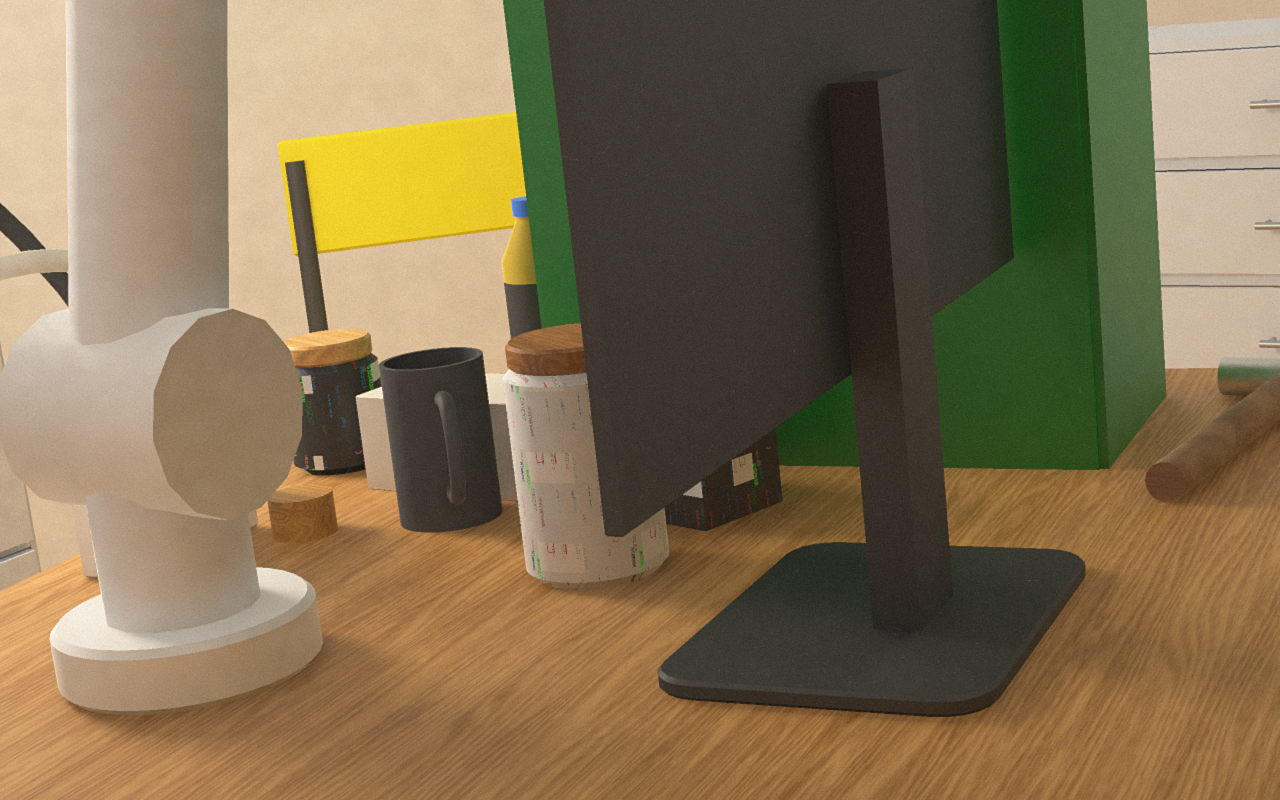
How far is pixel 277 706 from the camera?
1.024 meters

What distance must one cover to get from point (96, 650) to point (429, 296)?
299.0 centimetres

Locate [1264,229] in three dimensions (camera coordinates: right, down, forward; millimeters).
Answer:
(866, -236, 2824)

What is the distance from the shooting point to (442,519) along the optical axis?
1.302 m

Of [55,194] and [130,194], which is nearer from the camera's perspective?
[130,194]

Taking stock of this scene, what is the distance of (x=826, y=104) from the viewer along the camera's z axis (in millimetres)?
957

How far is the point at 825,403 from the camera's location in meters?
1.349

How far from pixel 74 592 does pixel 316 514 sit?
0.518ft

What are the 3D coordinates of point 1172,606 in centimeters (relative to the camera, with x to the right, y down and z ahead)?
(26.9, 10.4, 102.8)

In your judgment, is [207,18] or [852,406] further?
[852,406]

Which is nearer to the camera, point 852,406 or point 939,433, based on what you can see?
point 939,433

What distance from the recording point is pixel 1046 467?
4.251ft

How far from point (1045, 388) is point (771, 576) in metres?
0.272

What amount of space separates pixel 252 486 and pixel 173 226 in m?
0.138

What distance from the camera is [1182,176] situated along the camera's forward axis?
290.5 cm

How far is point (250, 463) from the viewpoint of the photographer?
3.429 ft

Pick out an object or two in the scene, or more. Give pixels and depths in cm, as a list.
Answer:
- mug [441, 439]: 129.0 cm
- cylinder [302, 513]: 131.1 cm

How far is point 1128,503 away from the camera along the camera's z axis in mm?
1206
